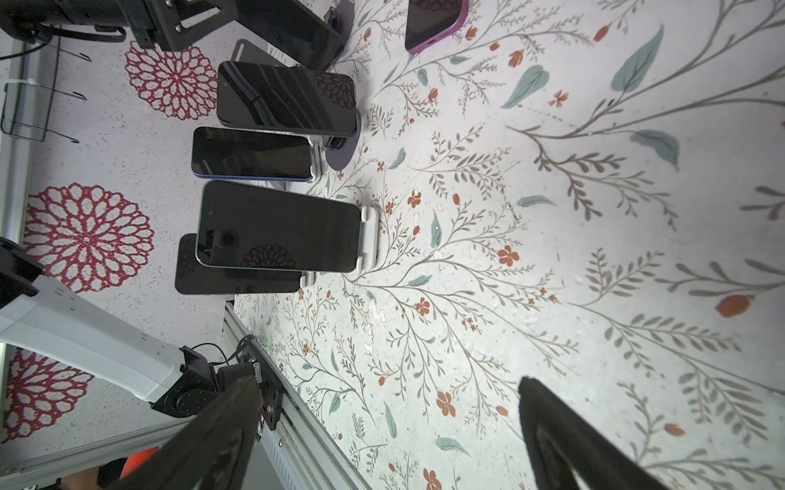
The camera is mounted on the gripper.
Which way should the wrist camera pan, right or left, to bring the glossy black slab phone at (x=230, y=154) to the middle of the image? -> Left.
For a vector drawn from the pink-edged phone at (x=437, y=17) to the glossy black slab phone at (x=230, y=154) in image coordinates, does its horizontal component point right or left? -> Left.
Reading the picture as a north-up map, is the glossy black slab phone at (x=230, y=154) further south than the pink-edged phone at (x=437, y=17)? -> Yes.
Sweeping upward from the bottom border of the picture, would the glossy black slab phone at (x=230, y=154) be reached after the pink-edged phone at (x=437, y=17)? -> No.
